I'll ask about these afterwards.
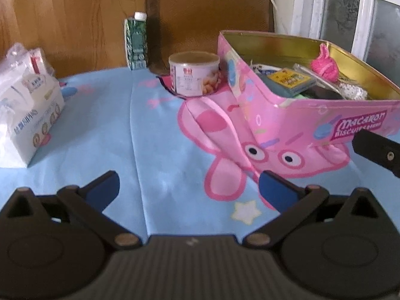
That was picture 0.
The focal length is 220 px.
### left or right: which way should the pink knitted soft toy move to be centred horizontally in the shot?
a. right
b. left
b.

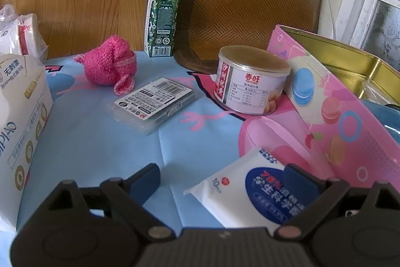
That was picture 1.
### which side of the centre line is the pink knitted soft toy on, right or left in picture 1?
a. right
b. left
b.

